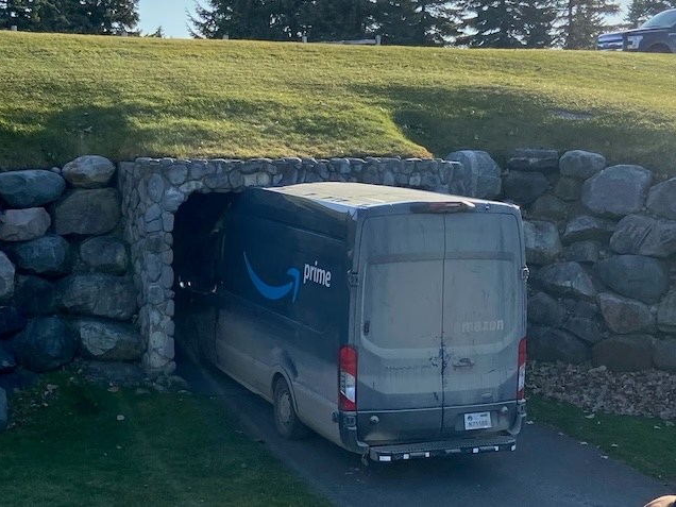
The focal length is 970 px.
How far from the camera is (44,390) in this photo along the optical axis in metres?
11.7

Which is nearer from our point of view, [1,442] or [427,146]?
[1,442]

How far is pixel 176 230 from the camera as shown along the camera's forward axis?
1476 cm

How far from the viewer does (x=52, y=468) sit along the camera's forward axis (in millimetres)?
9669

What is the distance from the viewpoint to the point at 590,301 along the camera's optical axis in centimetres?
1325

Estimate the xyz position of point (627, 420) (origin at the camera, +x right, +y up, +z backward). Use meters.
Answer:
(3.37, -1.94, -11.33)

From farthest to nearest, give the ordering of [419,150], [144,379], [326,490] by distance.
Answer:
[419,150]
[144,379]
[326,490]

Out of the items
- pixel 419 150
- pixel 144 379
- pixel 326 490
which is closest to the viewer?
pixel 326 490

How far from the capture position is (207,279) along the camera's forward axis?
507 inches

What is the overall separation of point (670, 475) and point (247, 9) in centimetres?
3448

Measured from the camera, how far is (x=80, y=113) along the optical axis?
14644 millimetres

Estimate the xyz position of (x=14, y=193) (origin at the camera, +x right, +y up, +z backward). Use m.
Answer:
(-4.07, 0.75, -12.26)

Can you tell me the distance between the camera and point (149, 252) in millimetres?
12404

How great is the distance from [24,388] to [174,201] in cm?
291

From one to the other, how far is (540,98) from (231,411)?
9.09 m

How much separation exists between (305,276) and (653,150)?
707 cm

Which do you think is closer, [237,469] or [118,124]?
[237,469]

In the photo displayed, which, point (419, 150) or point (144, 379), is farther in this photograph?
point (419, 150)

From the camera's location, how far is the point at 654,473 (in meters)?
9.80

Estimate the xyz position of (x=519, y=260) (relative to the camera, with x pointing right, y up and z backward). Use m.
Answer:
(1.79, -0.07, -9.63)

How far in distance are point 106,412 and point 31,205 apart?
9.70ft

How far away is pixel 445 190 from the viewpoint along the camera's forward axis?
540 inches

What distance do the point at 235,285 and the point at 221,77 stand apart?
7.21 metres
